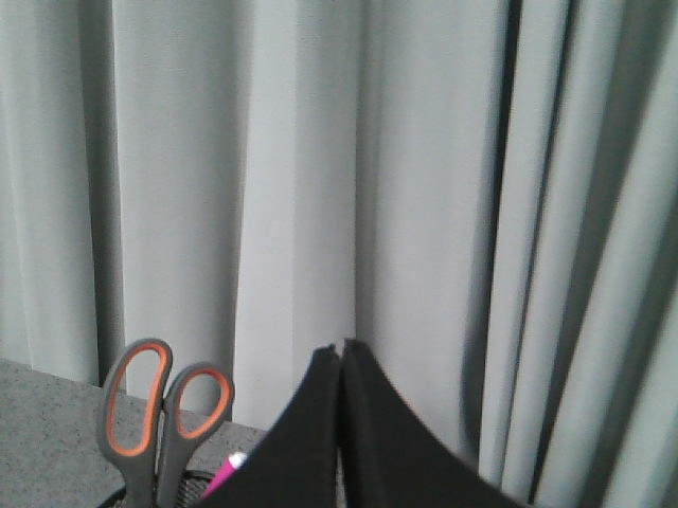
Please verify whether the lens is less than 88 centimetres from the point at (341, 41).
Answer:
Yes.
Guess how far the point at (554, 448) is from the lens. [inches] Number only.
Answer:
18.0
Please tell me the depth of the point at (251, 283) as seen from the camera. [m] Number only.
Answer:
0.481
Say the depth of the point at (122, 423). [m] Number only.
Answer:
0.495
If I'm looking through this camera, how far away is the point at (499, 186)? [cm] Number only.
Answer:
41.8
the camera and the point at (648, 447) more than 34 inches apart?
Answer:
No.
